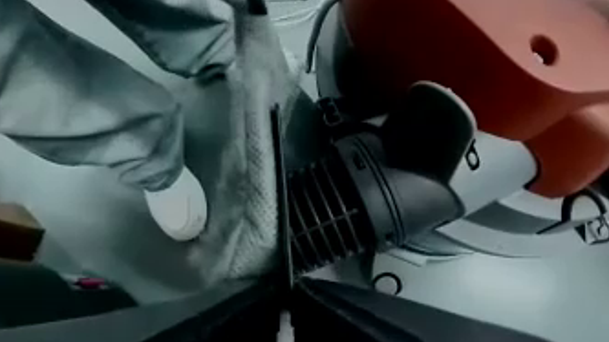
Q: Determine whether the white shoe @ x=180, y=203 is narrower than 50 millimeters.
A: no
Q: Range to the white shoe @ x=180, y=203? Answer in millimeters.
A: about 529 millimeters
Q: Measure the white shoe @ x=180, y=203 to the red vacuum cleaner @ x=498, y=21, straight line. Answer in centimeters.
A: about 56.2 centimeters
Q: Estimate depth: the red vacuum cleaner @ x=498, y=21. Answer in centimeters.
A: about 8.3 centimeters
